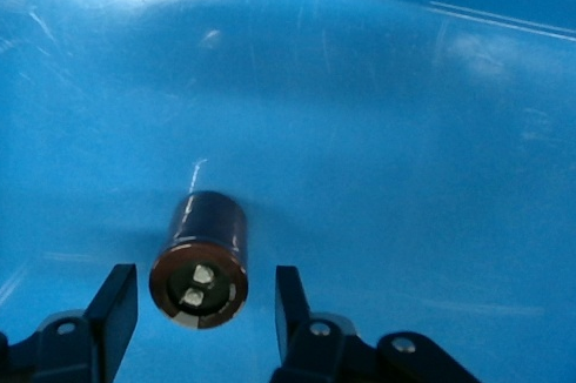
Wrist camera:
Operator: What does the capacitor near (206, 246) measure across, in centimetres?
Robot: 2.9 centimetres.
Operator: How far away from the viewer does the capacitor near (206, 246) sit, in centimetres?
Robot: 13.7 centimetres.
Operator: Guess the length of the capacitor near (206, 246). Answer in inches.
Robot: 1.9 inches.
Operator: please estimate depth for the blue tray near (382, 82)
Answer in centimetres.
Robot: 16.2 centimetres.
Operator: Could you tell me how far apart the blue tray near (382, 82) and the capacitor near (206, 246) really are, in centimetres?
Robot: 8.4 centimetres.
